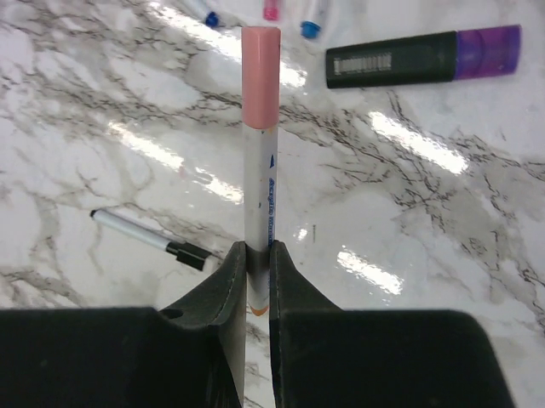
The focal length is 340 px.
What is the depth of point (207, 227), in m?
0.26
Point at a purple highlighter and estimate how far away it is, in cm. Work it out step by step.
Location: (451, 55)
Endpoints: (421, 36), (426, 82)
Span in the image = sqrt((426 - 421)^2 + (82 - 36)^2) = 46 px
Actual span ≈ 2.6 cm
Distance = focal length * actual span / span in the image = 340 * 2.6 / 46 = 19.2 cm
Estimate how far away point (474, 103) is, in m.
0.20
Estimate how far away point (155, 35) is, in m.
0.23
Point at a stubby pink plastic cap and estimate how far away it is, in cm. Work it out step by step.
Location: (260, 40)
Endpoints: (261, 27), (261, 128)
Span in the image = 128 - 27 = 101 px
Actual span ≈ 3.0 cm
Distance = focal length * actual span / span in the image = 340 * 3.0 / 101 = 10.1 cm
